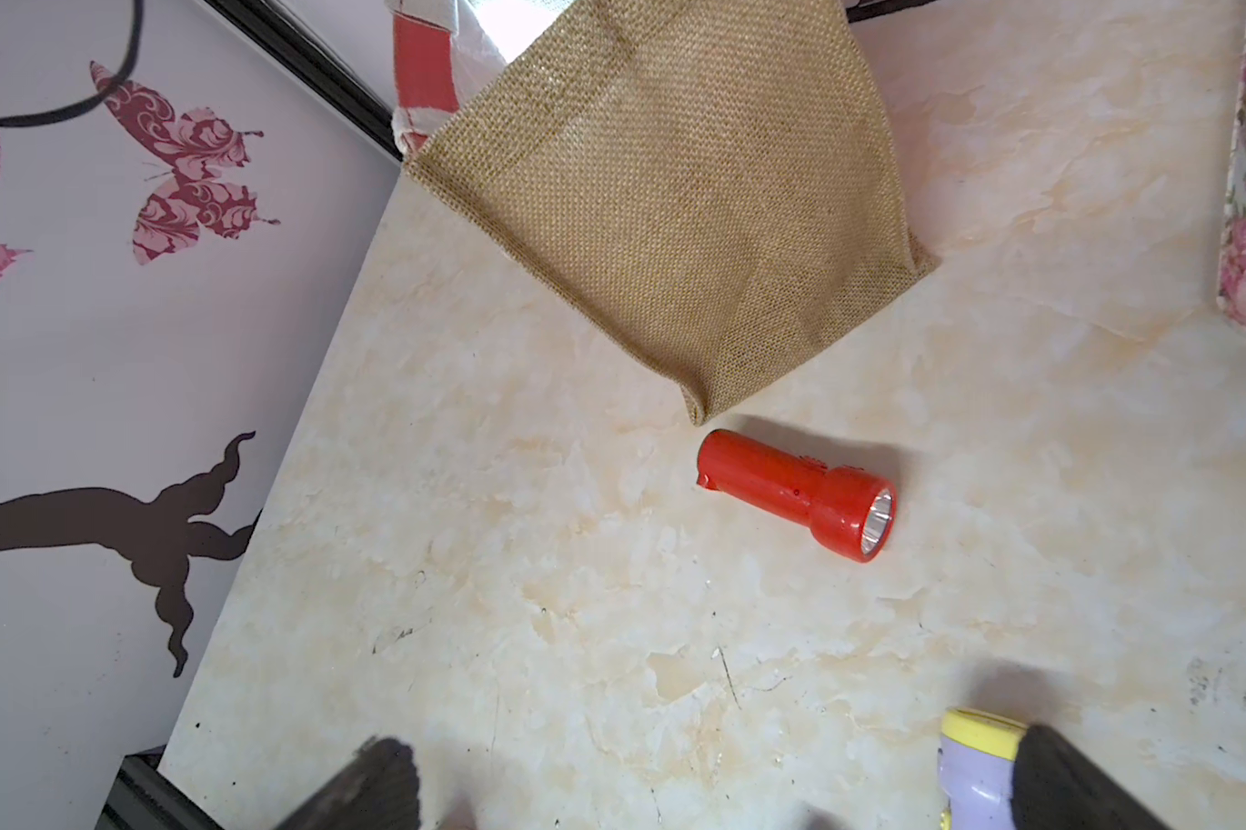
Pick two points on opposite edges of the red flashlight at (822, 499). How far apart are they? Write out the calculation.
Real size ≈ 12.3 cm
Endpoints: (700, 448), (890, 528)
Apparent size = √((890 − 700)² + (528 − 448)²) = 206 px
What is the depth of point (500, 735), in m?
0.43
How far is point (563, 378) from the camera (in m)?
0.52
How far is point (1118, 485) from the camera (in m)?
0.31
